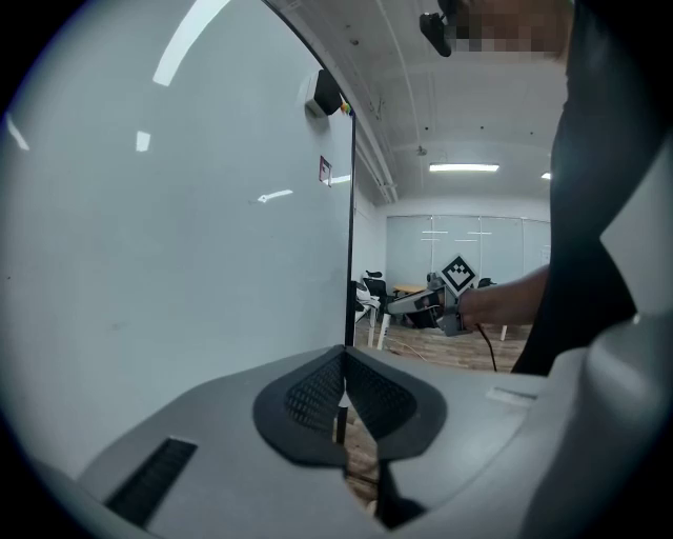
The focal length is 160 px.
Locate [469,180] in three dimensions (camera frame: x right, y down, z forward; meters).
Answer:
(2.961, -2.009, 2.703)

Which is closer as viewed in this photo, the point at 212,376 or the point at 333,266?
the point at 212,376

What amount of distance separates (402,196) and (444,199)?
0.97m

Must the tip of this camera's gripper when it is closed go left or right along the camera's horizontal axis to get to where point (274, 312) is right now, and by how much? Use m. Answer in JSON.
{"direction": "left", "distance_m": 0.099}

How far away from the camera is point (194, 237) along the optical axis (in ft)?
0.38

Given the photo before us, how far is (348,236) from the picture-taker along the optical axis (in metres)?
0.43

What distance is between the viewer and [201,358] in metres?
0.12

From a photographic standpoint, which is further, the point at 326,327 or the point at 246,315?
the point at 326,327

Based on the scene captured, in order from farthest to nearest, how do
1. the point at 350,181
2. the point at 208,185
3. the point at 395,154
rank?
the point at 395,154 → the point at 350,181 → the point at 208,185

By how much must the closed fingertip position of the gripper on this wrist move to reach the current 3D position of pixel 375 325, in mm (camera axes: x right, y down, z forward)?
(718, 1044, 2826)

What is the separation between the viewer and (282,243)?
222 mm

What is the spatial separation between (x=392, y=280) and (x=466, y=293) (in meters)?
3.49

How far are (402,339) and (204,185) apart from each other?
9.260 ft

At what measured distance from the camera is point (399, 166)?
2.91 meters

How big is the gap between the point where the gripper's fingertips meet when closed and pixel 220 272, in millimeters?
145

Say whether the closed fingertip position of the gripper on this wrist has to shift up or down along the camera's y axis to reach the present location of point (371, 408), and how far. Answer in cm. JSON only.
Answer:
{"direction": "down", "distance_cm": 2.7}

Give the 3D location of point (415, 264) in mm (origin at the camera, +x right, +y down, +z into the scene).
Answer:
(1753, -103, 3384)

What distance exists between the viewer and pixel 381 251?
367.3cm

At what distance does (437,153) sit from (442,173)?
0.67m

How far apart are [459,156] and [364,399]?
3694 mm

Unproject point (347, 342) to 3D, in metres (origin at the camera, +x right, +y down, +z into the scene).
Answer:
(0.028, 0.222, 0.454)

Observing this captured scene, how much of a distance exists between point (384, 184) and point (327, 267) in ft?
10.27

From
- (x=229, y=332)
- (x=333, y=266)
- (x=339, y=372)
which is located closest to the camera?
(x=339, y=372)

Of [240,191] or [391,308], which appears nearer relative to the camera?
[240,191]

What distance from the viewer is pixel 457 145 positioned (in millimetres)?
2002

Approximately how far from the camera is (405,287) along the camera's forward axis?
10.277ft

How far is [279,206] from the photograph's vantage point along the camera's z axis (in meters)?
0.21
